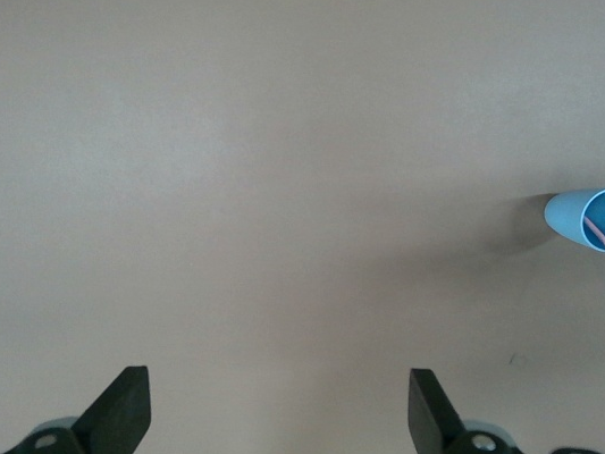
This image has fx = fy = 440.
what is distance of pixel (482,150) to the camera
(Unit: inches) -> I'd say 24.1 inches.
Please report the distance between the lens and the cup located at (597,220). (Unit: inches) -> I'd say 23.2 inches.
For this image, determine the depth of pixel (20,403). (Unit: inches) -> I'd estimate 26.0 inches.
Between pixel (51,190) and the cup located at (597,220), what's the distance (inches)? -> Close to 29.8 inches.
